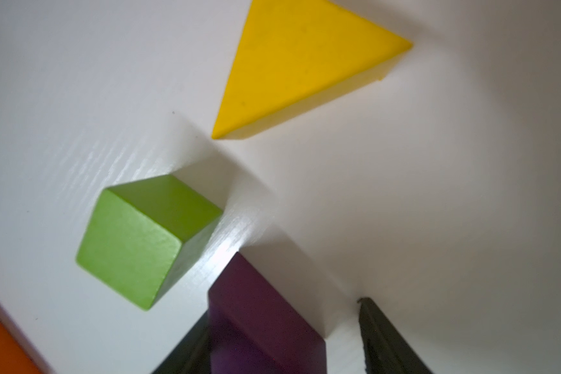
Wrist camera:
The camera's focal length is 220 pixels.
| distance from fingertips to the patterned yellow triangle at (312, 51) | 0.09 meters |
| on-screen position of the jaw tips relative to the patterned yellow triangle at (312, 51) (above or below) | below |
